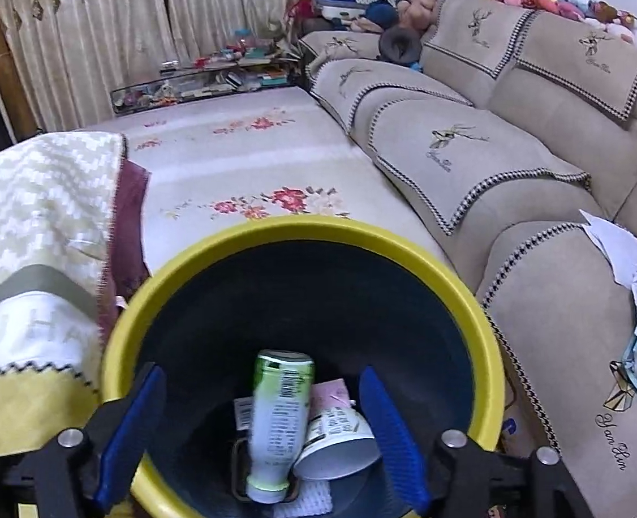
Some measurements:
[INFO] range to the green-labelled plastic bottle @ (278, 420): 275 millimeters
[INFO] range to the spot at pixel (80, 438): 60 millimeters
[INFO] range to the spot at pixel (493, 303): 680 millimeters
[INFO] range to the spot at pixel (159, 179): 1251 millimeters
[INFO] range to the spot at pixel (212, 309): 260 millimeters
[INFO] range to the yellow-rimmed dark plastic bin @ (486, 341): 189 millimeters
